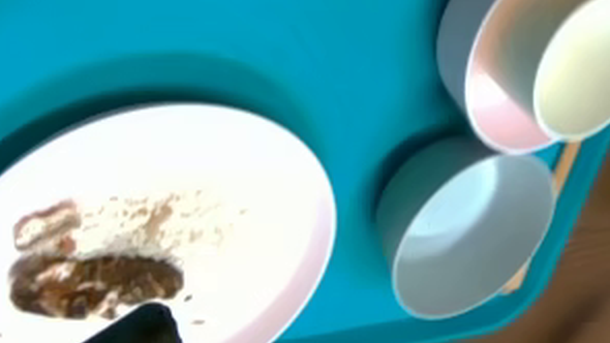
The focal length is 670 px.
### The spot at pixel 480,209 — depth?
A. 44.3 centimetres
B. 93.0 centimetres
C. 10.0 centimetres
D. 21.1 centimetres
A.

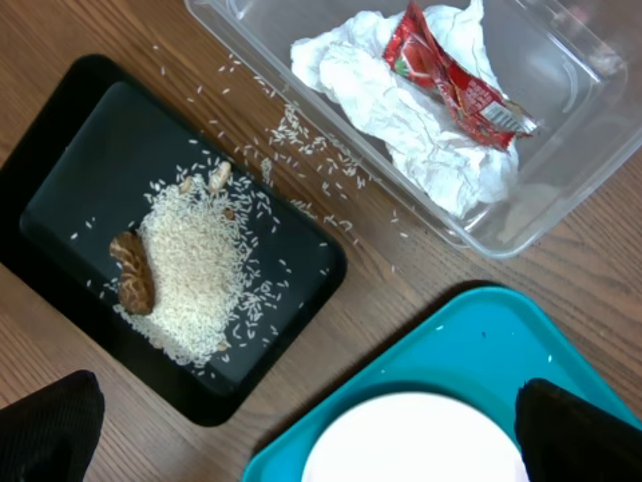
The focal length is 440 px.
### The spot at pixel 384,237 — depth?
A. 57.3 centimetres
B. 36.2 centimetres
B.

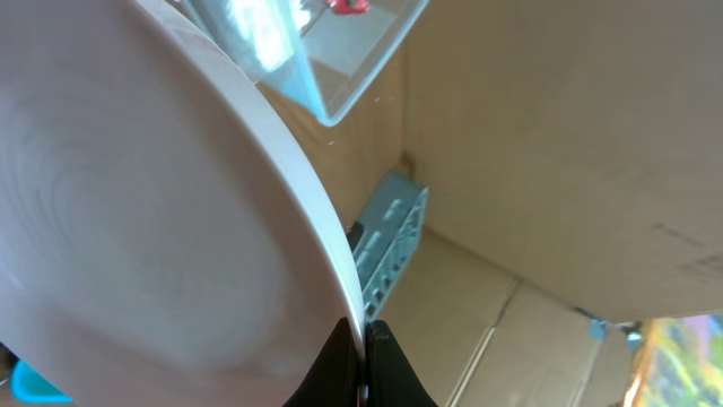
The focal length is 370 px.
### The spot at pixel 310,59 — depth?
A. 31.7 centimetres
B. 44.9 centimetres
A.

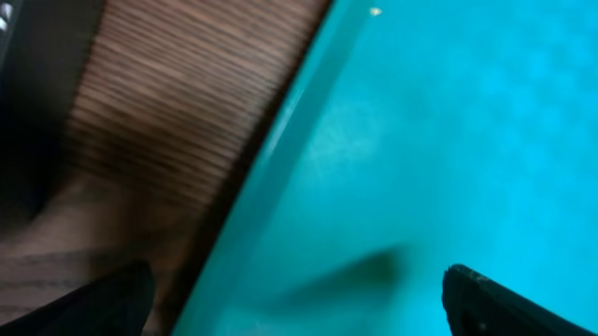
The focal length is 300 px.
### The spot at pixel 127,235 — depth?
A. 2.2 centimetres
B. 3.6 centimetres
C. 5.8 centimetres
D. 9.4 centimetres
D.

